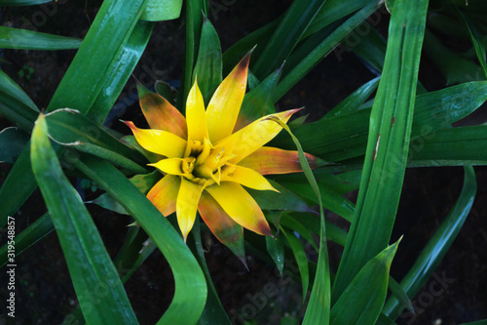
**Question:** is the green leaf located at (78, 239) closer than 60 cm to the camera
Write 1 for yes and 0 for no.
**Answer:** 1

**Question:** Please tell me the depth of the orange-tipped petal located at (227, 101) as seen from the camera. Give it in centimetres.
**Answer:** 49

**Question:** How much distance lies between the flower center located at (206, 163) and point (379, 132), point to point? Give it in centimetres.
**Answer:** 14

